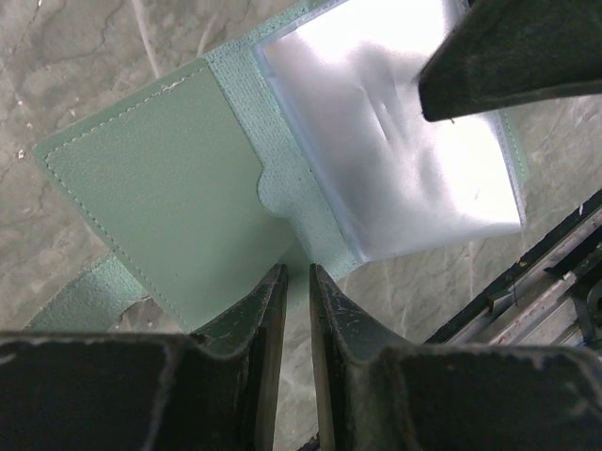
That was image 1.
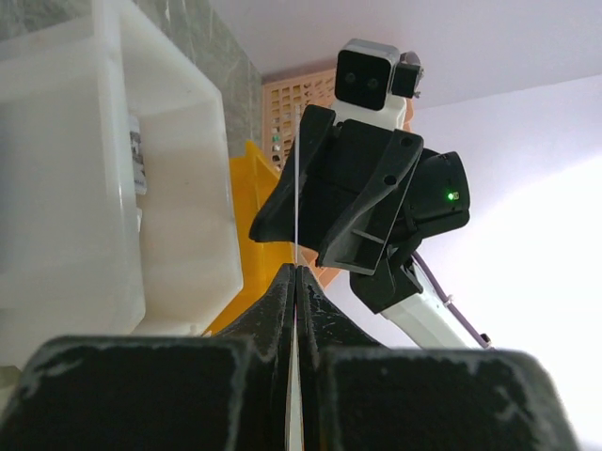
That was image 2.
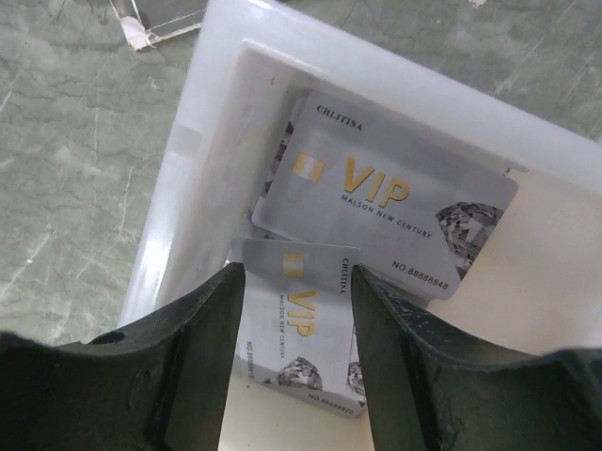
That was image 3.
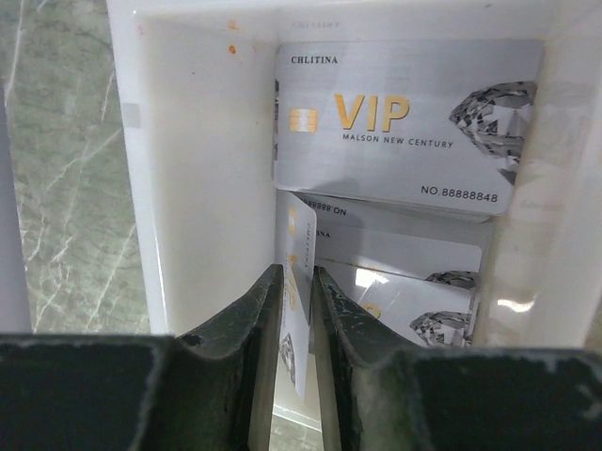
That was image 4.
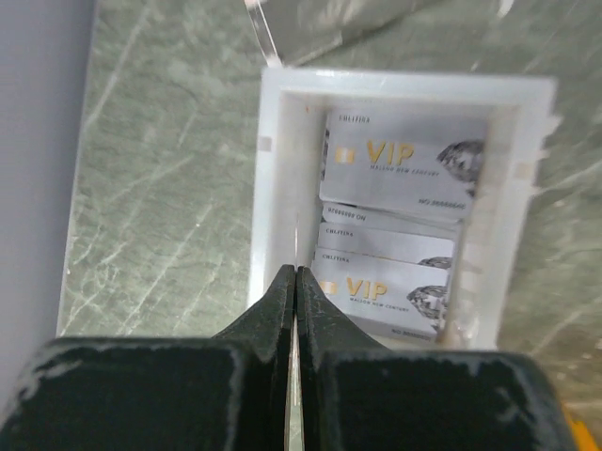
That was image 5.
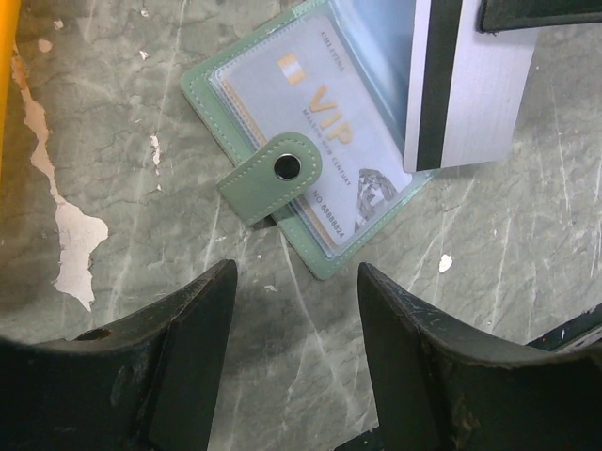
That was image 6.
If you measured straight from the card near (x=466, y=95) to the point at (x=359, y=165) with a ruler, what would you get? 55 mm
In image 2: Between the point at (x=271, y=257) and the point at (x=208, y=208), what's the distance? 164 mm
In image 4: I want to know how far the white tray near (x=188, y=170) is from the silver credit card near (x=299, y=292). 67 mm
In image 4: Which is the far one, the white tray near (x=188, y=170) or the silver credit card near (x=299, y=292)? The silver credit card
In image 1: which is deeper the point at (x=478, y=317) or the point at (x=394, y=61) The point at (x=478, y=317)
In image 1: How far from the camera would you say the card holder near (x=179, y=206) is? 130 mm
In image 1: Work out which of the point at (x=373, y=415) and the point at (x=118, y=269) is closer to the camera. The point at (x=373, y=415)
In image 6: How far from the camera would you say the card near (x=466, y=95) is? 160 mm
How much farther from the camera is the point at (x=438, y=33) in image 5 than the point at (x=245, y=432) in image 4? 144 mm
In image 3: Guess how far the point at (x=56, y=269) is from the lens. 193 mm
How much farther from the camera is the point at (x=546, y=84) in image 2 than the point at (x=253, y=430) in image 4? 797 mm
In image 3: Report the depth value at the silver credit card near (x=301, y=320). 160 mm
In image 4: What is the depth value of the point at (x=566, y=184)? 130 mm
